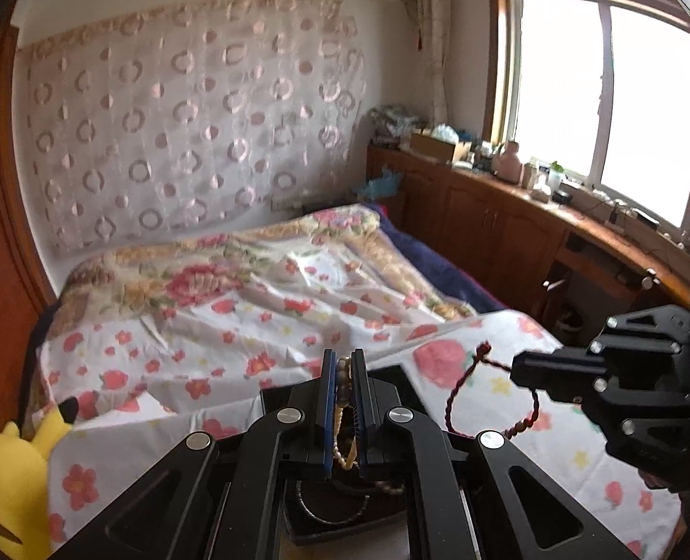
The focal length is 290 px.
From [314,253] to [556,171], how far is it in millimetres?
1326

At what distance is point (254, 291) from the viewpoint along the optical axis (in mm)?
835

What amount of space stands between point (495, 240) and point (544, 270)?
30.7cm

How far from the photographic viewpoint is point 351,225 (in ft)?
4.002

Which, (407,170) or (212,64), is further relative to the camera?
(407,170)

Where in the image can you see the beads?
[343, 390]

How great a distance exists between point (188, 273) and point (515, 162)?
1.641 meters

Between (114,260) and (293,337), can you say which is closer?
(293,337)

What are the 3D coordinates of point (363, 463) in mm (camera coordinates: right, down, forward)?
(5, 48, 66)

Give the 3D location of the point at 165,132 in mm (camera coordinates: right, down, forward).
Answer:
(-1045, -865, 1310)

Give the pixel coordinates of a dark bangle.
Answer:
(330,514)

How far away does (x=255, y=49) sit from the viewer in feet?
4.225

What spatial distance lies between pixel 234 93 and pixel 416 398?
1.837 metres

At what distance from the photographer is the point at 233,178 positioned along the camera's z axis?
5.567ft

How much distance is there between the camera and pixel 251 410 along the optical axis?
25.9 cm

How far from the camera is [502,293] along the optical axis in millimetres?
1365

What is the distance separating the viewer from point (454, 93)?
1.651 meters

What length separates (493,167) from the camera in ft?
4.880

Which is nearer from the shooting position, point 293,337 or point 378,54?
point 293,337
